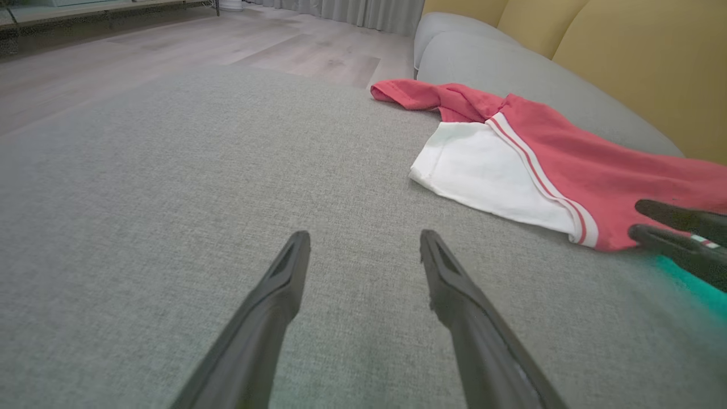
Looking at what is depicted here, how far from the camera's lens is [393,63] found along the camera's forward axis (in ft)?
6.75

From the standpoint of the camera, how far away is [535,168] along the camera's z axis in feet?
0.73

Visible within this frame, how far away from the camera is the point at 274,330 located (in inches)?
2.94

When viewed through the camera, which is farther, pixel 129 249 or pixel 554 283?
pixel 554 283

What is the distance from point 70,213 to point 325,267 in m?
0.15

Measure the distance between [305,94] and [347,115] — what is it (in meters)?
0.07

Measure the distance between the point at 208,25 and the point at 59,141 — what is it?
2.49 metres

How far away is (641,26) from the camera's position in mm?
838

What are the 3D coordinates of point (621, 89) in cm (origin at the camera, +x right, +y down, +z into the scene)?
(83.8, -42.5, 86.8)

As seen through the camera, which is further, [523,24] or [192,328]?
[523,24]

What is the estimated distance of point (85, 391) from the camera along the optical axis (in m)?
0.10

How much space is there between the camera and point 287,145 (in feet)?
0.73

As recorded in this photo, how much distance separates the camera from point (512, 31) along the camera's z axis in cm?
188.6

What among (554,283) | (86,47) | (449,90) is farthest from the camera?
(86,47)

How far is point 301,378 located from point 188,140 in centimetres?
19.5

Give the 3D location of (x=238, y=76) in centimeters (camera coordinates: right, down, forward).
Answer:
(-15.8, -17.8, 34.3)

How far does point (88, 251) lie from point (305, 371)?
0.13 metres

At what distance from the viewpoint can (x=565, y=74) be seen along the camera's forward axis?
883mm

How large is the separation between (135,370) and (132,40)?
215.4 centimetres

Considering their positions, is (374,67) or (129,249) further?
(374,67)

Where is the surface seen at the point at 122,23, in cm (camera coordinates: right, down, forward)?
(-161.6, -130.9, 174.4)

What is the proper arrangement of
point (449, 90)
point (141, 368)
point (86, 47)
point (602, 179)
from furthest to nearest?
point (86, 47) > point (449, 90) > point (602, 179) > point (141, 368)

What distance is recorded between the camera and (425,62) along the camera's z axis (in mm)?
1255
